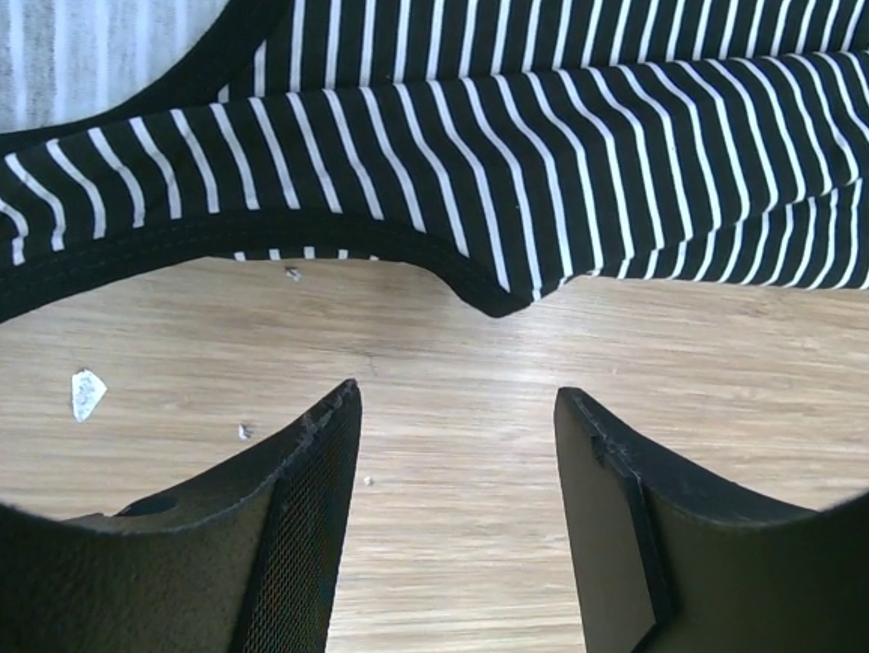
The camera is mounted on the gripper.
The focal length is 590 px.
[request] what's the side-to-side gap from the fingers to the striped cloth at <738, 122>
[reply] 8.5 centimeters right, more or less.
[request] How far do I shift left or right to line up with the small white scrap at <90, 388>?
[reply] Close to 11.2 centimeters left.
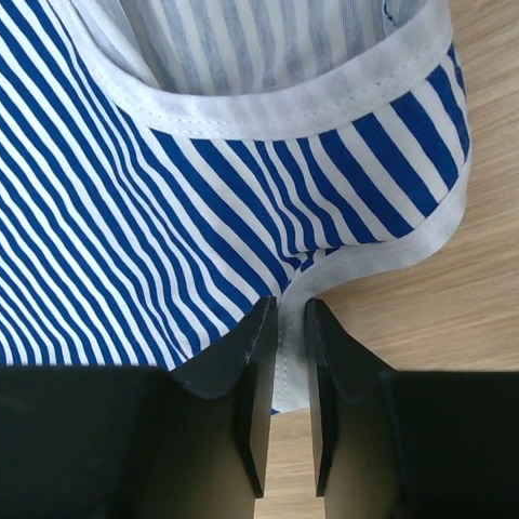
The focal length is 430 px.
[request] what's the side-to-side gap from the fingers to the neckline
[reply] 0.7 centimeters right, more or less.
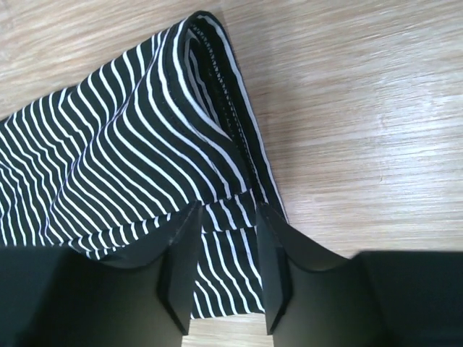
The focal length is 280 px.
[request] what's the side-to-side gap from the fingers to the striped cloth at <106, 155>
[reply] 7.1 centimeters left, more or less.
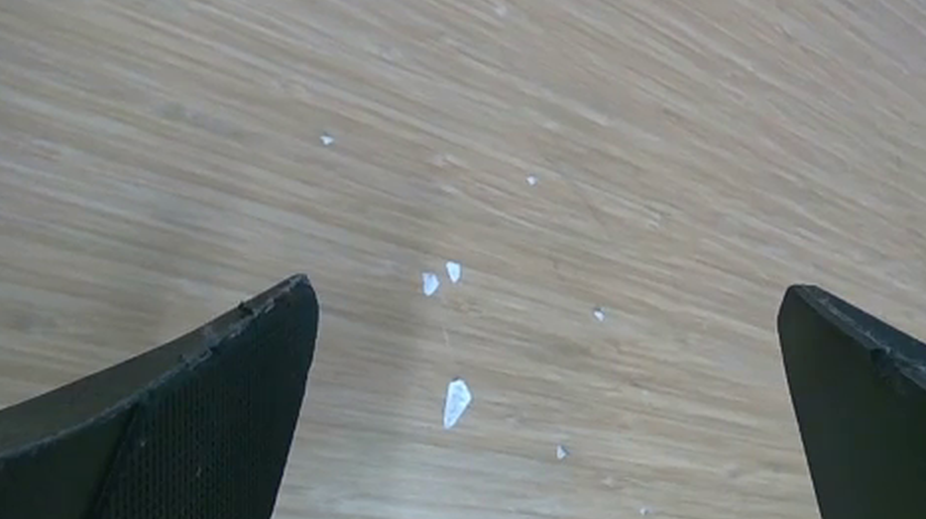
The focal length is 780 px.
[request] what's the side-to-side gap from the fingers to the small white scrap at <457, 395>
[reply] 3.5 centimeters left, more or less.
